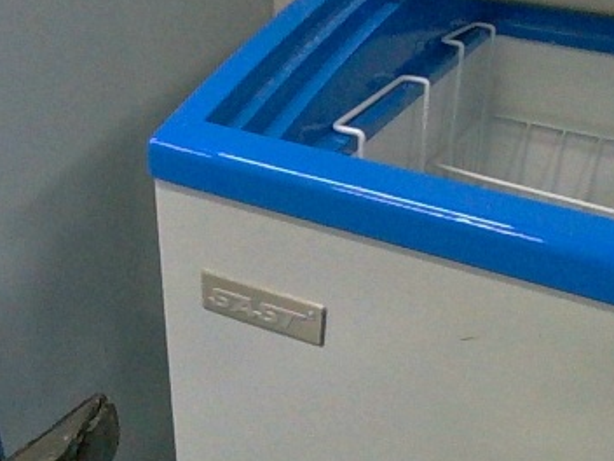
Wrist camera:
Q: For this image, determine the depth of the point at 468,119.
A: Looks like 695 millimetres.
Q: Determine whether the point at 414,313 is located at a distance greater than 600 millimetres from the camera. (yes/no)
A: no
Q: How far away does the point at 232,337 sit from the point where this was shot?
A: Roughly 375 millimetres from the viewpoint.
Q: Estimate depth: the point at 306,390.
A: I'd estimate 366 millimetres.
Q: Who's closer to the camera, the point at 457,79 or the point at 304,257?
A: I'd say the point at 304,257.
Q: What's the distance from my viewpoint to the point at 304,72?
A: Estimated at 423 millimetres.
